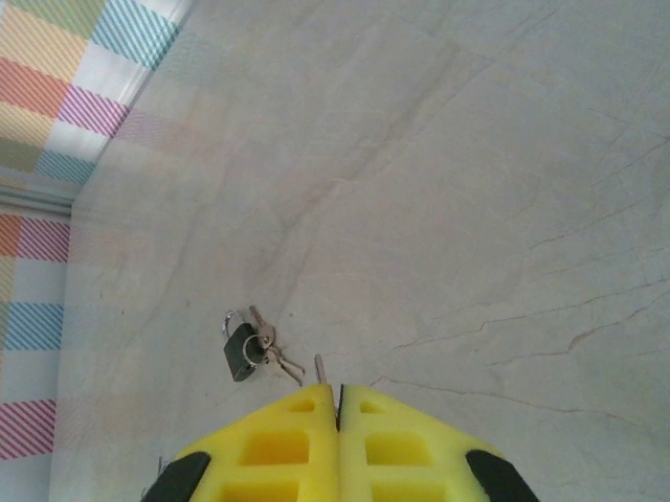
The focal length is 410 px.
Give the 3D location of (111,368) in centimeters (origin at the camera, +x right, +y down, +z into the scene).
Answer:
(-27.4, 14.6, 51.1)

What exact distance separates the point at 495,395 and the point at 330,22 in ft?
0.856

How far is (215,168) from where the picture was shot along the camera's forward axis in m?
0.383

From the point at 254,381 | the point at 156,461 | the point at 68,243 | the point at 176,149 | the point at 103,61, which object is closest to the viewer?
the point at 254,381

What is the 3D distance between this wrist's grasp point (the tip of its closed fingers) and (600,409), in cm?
10.7

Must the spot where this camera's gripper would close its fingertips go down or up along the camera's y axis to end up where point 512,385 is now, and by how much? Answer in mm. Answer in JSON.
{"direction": "down", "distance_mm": 19}

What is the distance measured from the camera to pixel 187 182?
425mm

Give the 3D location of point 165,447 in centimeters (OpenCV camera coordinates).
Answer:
(-15.1, 17.9, 37.6)

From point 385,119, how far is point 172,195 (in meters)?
0.298

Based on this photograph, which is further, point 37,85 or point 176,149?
point 37,85

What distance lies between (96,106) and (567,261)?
2.264 feet

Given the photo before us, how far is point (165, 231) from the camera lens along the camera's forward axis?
1.472 ft

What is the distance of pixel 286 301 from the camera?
278 mm

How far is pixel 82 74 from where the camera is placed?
57.3 cm

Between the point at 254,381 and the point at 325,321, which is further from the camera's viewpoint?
the point at 254,381

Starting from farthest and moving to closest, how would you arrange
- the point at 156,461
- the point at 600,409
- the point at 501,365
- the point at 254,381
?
the point at 156,461, the point at 254,381, the point at 501,365, the point at 600,409

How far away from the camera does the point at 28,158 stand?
712 mm

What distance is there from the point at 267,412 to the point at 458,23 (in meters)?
0.213

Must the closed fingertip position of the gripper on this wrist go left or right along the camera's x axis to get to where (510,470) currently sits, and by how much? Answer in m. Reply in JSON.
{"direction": "right", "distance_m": 0.025}

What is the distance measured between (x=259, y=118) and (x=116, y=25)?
12.74 inches

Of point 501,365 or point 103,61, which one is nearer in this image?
point 501,365

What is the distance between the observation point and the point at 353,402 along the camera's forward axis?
3.21 inches

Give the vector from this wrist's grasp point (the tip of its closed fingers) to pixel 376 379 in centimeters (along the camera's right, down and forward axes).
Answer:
(2.3, 3.1, 12.2)

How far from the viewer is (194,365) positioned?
1.176ft

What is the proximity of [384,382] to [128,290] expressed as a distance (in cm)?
40.8

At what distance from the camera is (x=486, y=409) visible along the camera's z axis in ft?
0.561

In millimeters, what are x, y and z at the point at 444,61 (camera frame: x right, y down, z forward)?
(60, -100, 213)
